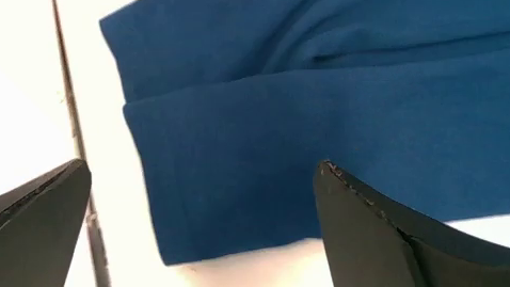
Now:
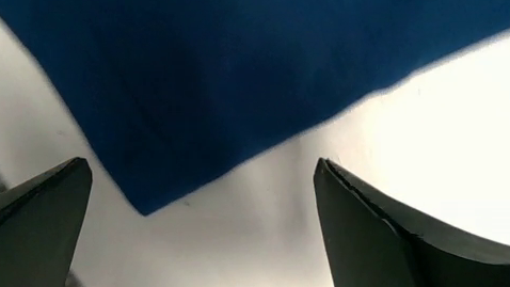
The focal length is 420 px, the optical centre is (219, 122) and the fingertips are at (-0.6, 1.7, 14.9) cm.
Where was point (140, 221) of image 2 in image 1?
[163, 270]
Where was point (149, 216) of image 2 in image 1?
[170, 270]
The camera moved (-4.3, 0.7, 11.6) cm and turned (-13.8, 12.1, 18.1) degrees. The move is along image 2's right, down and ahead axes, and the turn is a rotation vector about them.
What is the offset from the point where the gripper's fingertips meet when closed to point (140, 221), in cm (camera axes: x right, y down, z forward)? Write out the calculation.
Match in image 1: (163, 270)
Lens distortion: small
Corrected for the turn = (163, 270) rotated by (13.8, -12.1, -18.1) degrees = (109, 192)
Parallax in x = 109 - 140 = -31 px
Pixels from centre = 109 - 219 = -110 px
Depth = (focal length · move right - pixels from centre · move ahead) / parallax = (420 · (-4.3) - (-110) · 11.6) / (-31) = (-1806 - (-1276)) / (-31) = -530 / (-31) = 17.1 cm
Right of the camera = (x - centre x) · depth / focal length = (140 - 219) · 17.1 / 420 = -3.2 cm
Down from the camera = (y - centre y) · depth / focal length = (221 - 122) · 17.1 / 420 = 4.0 cm
Offset = (right, down, depth) - fingertips = (-3.2, 4.0, 17.1) - (-0.6, 1.7, 14.9) = (-2.6, 2.3, 2.2) cm
Between the fingers? no
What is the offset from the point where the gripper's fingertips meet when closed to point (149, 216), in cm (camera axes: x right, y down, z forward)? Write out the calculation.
Match in image 1: (170, 270)
Lens distortion: small
Corrected for the turn = (170, 270) rotated by (13.8, -12.1, -18.1) degrees = (116, 189)
Parallax in x = 116 - 149 = -33 px
Pixels from centre = 116 - 219 = -103 px
Depth = (focal length · move right - pixels from centre · move ahead) / parallax = (420 · (-4.3) - (-103) · 11.6) / (-33) = (-1806 - (-1194.8)) / (-33) = -611.2 / (-33) = 18.5 cm
Right of the camera = (x - centre x) · depth / focal length = (149 - 219) · 18.5 / 420 = -3.1 cm
Down from the camera = (y - centre y) · depth / focal length = (216 - 122) · 18.5 / 420 = 4.1 cm
Offset = (right, down, depth) - fingertips = (-3.1, 4.1, 18.5) - (-0.6, 1.7, 14.9) = (-2.5, 2.4, 3.6) cm
Between the fingers? no
